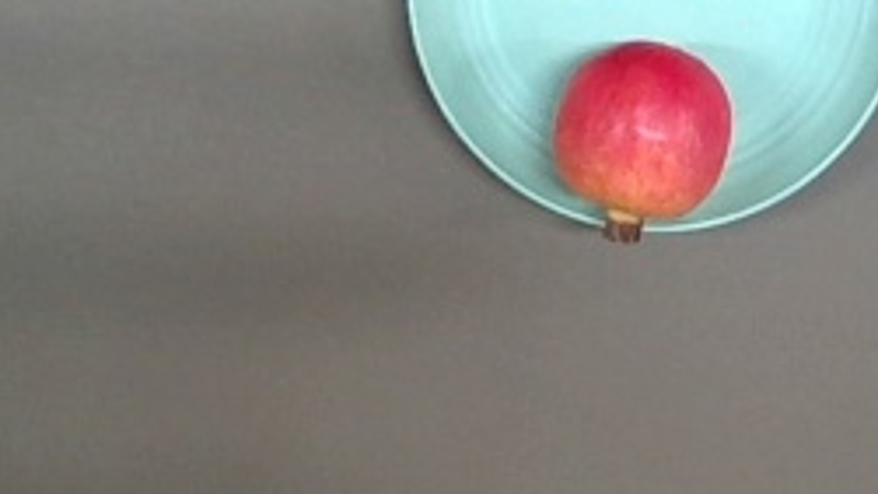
I need the width of the pomegranate at pixel (645,117).
A. 5 centimeters B. 8 centimeters C. 13 centimeters
-> B
Camera distance of the pomegranate at pixel (645,117)?
A. 56 centimeters B. 555 centimeters C. 121 centimeters D. 259 centimeters
-> A
